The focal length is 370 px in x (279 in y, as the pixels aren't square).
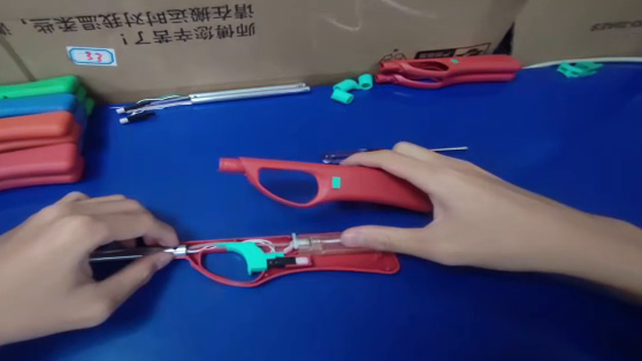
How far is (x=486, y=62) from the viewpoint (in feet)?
1.37

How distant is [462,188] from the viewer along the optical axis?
0.23 m

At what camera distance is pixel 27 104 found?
0.940 feet

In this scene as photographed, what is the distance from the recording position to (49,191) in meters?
0.28

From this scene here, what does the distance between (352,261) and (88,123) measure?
0.959ft

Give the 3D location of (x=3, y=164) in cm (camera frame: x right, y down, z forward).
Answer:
(-24.9, -1.3, 25.6)

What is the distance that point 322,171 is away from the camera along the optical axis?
0.827ft

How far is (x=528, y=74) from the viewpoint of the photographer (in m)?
0.47

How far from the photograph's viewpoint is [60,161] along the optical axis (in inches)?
10.42

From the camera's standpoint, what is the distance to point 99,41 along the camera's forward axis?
29.5 cm

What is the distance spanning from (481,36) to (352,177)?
0.984 ft

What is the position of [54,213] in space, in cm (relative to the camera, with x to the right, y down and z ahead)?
(-14.1, 2.4, 18.2)

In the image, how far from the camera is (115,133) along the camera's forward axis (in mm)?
337

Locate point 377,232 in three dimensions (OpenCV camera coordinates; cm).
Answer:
(3.2, 4.0, 24.8)

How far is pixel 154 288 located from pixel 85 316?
0.05 m
